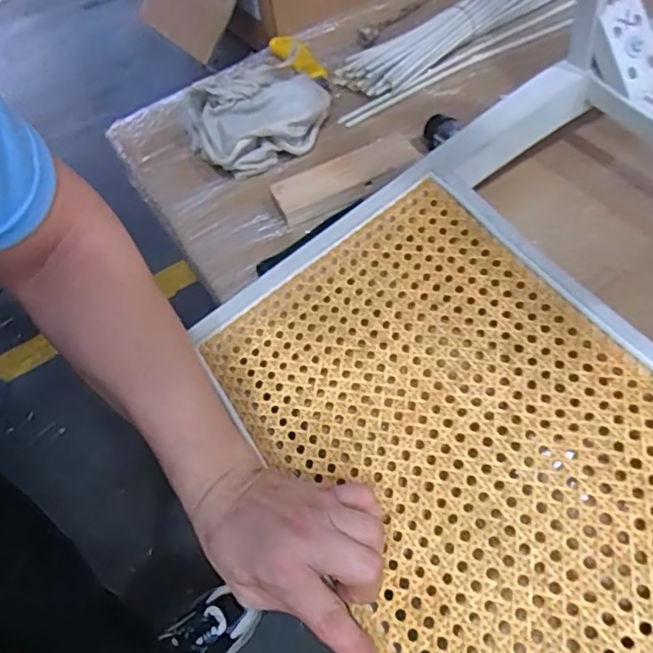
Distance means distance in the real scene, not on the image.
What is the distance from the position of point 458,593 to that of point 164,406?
0.241 metres

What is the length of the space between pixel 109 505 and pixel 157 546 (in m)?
0.157

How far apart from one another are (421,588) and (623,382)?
0.203 metres

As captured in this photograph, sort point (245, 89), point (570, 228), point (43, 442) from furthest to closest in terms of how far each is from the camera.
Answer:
point (43, 442) → point (245, 89) → point (570, 228)

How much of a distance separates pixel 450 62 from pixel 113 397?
0.610 metres

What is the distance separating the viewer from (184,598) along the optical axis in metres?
1.150

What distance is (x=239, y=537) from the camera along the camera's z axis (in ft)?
1.241

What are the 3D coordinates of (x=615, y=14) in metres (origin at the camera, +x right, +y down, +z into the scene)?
(0.264, -0.285, 0.508)

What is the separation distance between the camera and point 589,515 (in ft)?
1.199

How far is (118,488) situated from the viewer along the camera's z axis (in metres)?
1.326

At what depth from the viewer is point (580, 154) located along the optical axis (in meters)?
0.623

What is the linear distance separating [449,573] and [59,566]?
48.7 centimetres

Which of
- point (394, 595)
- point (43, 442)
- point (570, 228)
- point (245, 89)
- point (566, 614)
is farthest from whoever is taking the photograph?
point (43, 442)

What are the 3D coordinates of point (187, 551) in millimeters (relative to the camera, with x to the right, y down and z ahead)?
(-306, 497, 1236)

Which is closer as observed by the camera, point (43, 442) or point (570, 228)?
point (570, 228)

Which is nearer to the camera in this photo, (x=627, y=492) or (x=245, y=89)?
(x=627, y=492)

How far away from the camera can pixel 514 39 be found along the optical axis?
2.470ft

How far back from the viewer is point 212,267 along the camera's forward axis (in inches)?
24.03

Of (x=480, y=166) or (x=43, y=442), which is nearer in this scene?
(x=480, y=166)

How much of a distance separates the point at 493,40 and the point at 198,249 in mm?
498

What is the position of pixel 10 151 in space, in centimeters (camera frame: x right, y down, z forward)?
(-19.1, -10.6, 33.5)

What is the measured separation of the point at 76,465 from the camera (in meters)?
1.380

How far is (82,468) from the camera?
1.375 meters
